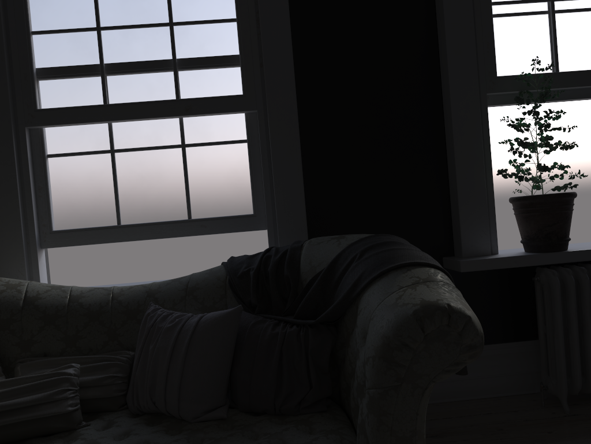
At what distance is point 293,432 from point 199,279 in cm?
100

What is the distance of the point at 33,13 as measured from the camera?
3.02 m

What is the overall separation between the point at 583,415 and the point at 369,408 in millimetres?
1936

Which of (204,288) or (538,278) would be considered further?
(538,278)

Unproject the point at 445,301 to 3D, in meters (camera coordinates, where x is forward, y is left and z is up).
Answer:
(1.57, -0.46, -0.21)

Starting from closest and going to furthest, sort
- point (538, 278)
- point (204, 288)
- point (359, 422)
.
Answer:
point (359, 422) → point (204, 288) → point (538, 278)

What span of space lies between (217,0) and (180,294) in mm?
1777

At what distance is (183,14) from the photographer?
3063 mm

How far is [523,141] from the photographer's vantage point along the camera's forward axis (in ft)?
9.58

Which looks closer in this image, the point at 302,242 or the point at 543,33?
the point at 302,242

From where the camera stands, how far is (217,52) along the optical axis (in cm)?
308

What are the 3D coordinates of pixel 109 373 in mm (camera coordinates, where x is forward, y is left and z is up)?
(2299, 836, -632)

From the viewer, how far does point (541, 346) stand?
3.11 metres

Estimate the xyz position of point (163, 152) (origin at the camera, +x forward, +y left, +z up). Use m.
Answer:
(3.13, 0.81, 0.48)

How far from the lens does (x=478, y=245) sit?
3.13m

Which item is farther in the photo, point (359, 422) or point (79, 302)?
point (79, 302)

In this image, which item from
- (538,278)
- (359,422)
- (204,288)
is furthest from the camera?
(538,278)

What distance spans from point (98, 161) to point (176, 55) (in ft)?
2.61

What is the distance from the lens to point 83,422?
2.13 meters

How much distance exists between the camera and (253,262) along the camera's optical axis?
2.57 meters

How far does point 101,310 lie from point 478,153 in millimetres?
2319

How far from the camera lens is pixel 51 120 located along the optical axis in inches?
118

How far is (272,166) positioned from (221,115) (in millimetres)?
455
